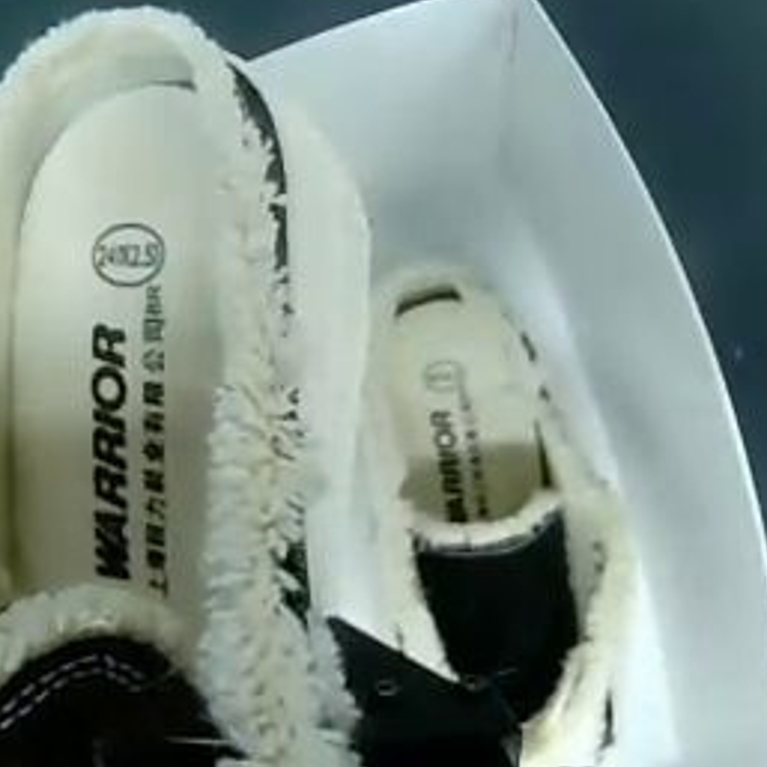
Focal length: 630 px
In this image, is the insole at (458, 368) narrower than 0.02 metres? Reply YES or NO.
NO.
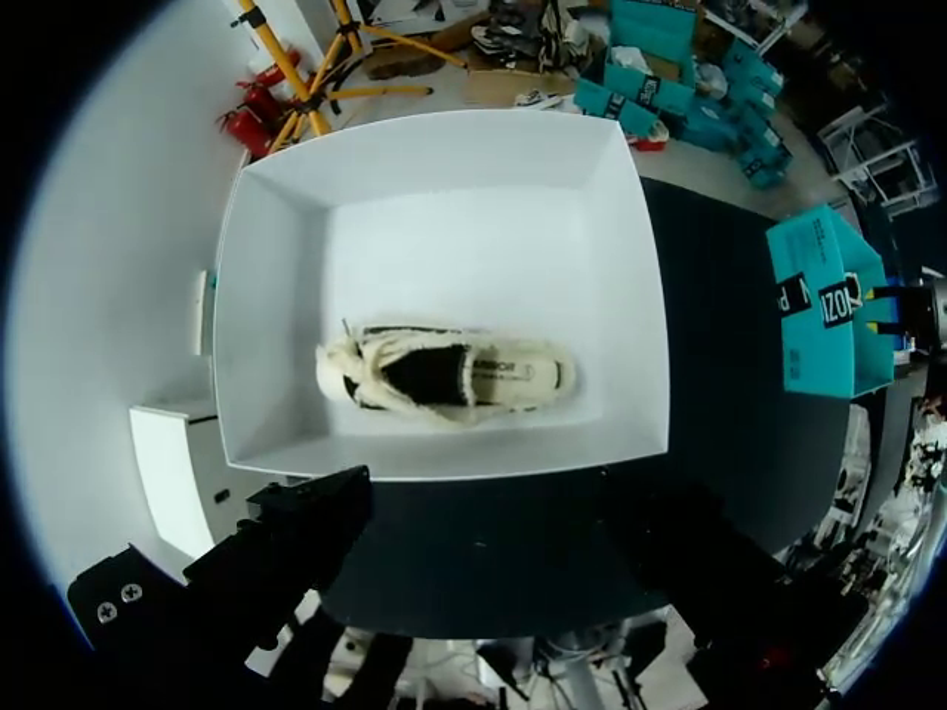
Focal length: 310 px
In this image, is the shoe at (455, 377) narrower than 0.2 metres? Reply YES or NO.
YES.
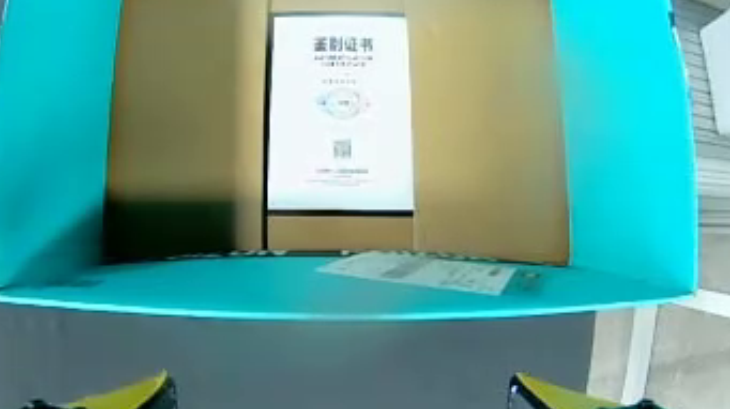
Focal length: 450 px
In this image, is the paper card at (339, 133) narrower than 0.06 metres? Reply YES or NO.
NO.
